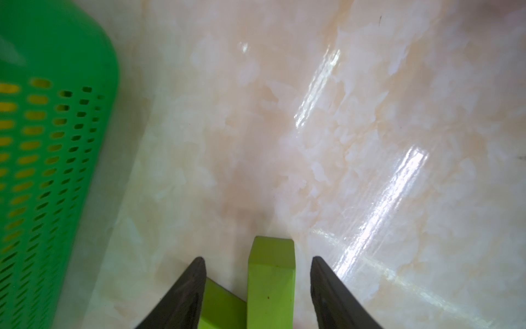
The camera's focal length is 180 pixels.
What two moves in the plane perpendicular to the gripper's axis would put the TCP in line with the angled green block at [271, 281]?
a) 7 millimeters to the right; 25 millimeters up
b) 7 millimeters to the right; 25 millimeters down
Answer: b
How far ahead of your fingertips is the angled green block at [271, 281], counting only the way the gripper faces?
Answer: 7 millimeters
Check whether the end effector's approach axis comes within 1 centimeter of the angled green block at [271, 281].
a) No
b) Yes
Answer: a
